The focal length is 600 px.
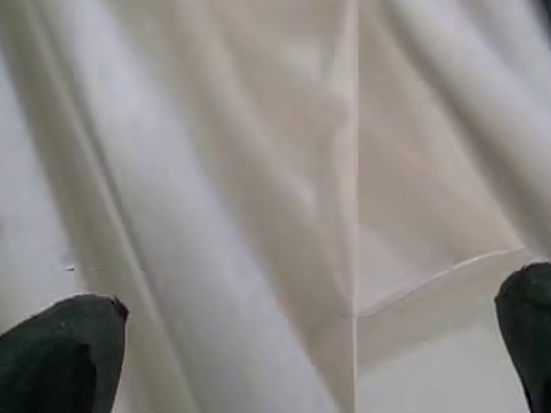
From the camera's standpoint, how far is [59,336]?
79mm

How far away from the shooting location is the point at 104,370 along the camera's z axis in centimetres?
8.9

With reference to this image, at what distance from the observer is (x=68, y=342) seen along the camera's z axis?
7.9cm

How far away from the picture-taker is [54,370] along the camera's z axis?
0.073 m

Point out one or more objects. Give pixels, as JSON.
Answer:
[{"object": "leg", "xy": [219, 336]}]

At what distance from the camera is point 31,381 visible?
0.228ft

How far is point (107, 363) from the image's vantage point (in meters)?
0.089
